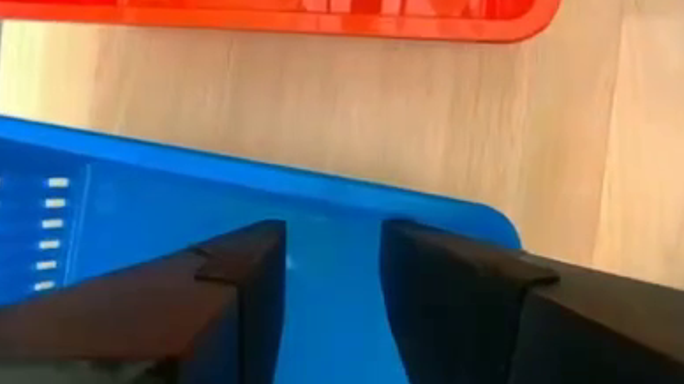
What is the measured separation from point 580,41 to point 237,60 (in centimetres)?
18.6

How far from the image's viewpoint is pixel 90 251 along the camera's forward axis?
1.031 ft

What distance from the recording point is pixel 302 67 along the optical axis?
324 mm

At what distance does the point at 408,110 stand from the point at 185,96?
0.138 m

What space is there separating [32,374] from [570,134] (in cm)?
29.0

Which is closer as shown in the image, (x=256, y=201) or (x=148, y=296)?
(x=148, y=296)

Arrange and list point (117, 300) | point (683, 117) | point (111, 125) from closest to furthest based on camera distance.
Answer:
point (117, 300), point (683, 117), point (111, 125)

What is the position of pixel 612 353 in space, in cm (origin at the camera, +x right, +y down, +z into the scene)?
(2.3, 1.4, 5.2)

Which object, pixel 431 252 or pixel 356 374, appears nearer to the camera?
pixel 431 252

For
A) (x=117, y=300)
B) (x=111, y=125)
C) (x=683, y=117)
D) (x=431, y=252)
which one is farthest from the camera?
(x=111, y=125)

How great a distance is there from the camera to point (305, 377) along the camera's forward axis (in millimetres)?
300

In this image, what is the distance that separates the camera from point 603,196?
0.937 ft

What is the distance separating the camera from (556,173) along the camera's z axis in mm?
291

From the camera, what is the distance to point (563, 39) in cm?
29.0

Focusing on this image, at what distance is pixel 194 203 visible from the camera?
0.998ft

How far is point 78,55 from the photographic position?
36.6 centimetres

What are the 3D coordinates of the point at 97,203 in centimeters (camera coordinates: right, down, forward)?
(-13.9, 0.7, 31.4)

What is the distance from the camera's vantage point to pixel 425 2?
0.920 feet

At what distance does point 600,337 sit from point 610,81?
10.40 inches

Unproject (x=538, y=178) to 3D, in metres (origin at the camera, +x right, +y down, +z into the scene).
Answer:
(0.096, -0.007, 0.293)

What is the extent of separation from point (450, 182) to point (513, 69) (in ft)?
0.215

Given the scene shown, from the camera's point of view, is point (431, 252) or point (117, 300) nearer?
point (117, 300)

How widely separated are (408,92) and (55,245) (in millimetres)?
206
